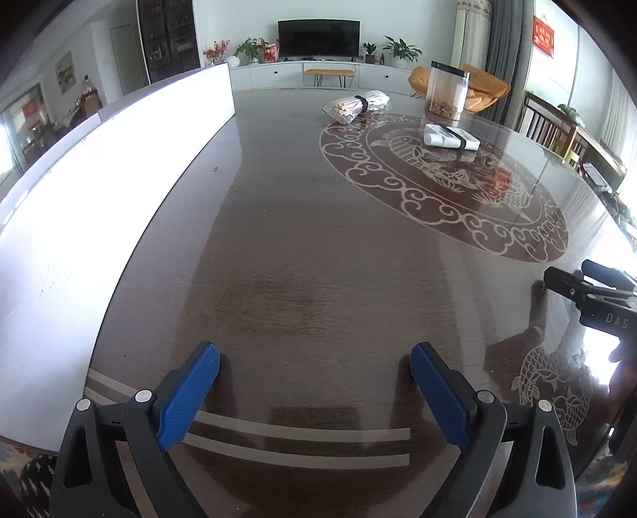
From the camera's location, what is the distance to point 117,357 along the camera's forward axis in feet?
0.37

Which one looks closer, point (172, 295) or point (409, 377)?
point (409, 377)

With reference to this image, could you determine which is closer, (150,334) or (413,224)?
(150,334)

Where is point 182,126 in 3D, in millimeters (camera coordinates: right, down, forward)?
(-142, -164, 203)

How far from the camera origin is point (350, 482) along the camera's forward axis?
0.268 feet

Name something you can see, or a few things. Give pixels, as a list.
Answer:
- white-walled box (100, 159)

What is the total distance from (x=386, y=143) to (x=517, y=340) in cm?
25.5

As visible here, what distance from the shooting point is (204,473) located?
0.268 ft

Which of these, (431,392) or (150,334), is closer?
(431,392)

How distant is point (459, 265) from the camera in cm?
15.1

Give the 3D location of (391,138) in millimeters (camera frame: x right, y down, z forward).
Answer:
(103, -180, 271)

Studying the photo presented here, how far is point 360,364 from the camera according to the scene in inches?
4.57

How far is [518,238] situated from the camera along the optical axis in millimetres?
169

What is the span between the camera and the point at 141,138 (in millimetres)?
144

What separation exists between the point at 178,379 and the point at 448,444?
0.422 feet

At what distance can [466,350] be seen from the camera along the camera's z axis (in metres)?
0.12

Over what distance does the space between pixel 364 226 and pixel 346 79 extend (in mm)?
2788
